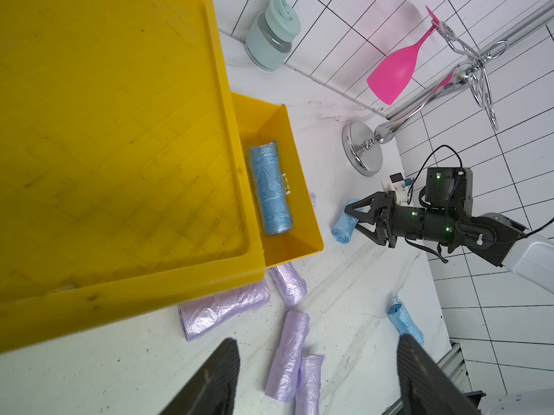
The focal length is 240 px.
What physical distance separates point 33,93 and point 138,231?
62mm

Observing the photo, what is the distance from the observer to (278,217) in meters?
0.294

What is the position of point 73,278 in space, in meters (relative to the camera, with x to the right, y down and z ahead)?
(-0.072, 0.024, 0.099)

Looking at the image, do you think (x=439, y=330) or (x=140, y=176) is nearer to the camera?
(x=140, y=176)

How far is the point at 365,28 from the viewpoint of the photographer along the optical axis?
1.725 feet

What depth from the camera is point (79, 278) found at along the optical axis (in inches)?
3.93

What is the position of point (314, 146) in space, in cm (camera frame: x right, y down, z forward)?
(9.0, -13.0, 54.2)

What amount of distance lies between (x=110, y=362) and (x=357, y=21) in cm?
67.2

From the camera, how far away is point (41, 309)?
9.0 centimetres

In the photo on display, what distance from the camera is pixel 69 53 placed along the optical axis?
0.121m

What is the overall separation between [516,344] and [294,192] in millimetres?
720

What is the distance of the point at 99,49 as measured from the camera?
12.7 centimetres

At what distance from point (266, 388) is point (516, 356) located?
670 mm

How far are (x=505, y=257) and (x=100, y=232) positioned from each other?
442mm

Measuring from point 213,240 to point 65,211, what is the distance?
0.055 meters

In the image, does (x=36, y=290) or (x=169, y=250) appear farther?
(x=169, y=250)

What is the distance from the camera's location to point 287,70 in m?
0.563

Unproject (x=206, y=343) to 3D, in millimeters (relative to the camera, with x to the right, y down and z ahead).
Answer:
(-84, 157, 315)

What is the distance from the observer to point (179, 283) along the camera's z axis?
0.369 ft

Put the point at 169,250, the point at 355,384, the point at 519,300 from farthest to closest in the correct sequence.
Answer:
1. the point at 519,300
2. the point at 355,384
3. the point at 169,250

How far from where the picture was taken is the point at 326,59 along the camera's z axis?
593mm

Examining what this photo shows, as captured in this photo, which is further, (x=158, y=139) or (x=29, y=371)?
(x=29, y=371)

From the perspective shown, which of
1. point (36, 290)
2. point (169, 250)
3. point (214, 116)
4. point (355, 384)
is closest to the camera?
point (36, 290)
